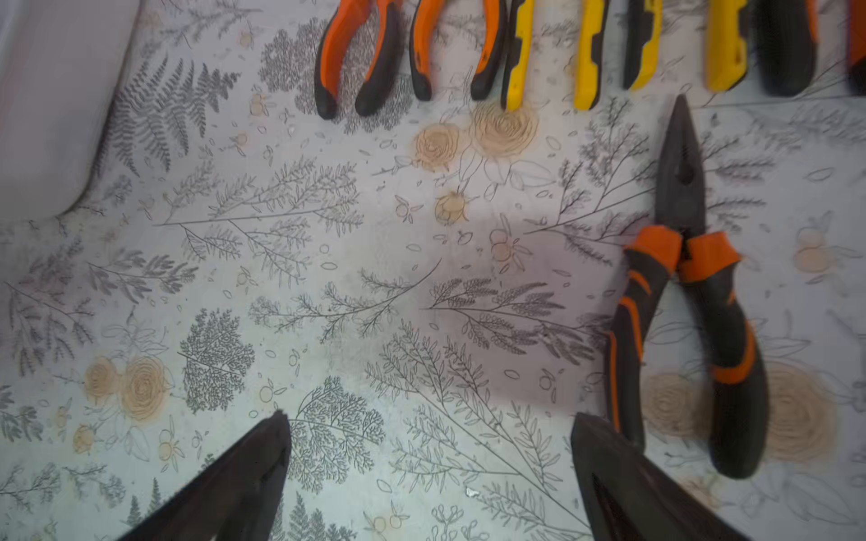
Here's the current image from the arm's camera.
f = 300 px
On which side, left or right, of the fingers is the orange-handled pliers at 377,83?
Options: left | right

left

The orange-handled pliers at 377,83 relative to the end effector axis, up/down, as seen from the wrist camera?
Options: up: 98 mm | down: 98 mm

up: 98 mm

how far ahead of the gripper tips is the orange-handled pliers at 377,83 along its axis
Options: 152 mm | 258 mm | 437 mm

152 mm

